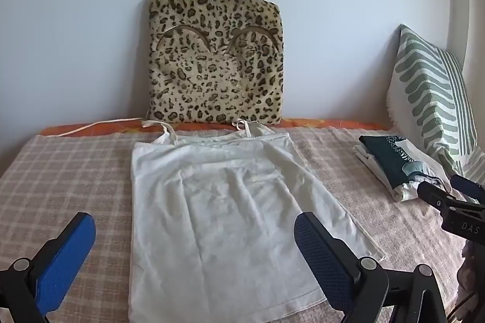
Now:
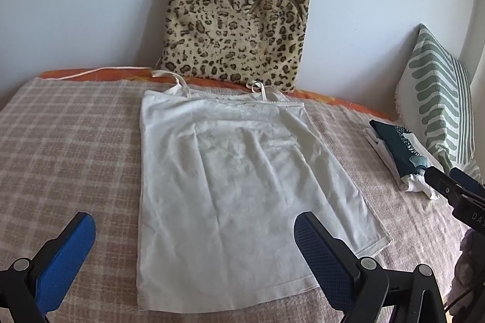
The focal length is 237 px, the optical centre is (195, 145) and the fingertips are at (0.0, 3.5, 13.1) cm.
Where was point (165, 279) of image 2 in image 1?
[152, 310]
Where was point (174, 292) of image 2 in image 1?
[159, 320]
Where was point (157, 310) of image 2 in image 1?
out of view
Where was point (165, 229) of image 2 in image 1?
[152, 268]
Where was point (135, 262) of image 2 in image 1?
[127, 297]
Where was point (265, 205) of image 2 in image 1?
[246, 239]
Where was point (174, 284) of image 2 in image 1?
[160, 314]
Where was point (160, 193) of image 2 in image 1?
[148, 237]
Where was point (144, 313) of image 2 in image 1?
out of view
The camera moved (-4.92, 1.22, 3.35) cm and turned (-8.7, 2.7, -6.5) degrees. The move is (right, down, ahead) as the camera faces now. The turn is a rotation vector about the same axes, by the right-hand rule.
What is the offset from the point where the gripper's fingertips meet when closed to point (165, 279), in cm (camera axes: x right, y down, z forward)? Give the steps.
Match in image 1: (152, 310)
Lens distortion: too large to triangulate
Depth ~ 21.1 cm
Right of the camera ~ -3.0 cm
Down from the camera ~ 13.7 cm
From the fingertips = (right, down, depth) - fingertips = (-3.0, 13.7, 21.1) - (0.0, 3.5, 13.1) = (-3.0, 10.2, 8.0) cm
Is that point where the fingertips would close? no
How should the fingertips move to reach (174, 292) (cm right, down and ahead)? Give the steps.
Match in image 1: (159, 320)
Lens distortion: too large to triangulate
Depth ~ 20.1 cm
Right of the camera ~ -2.1 cm
Down from the camera ~ 14.7 cm
From the fingertips = (right, down, depth) - fingertips = (-2.1, 14.7, 20.1) - (0.0, 3.5, 13.1) = (-2.1, 11.2, 7.0) cm
Is that point where the fingertips would close? no
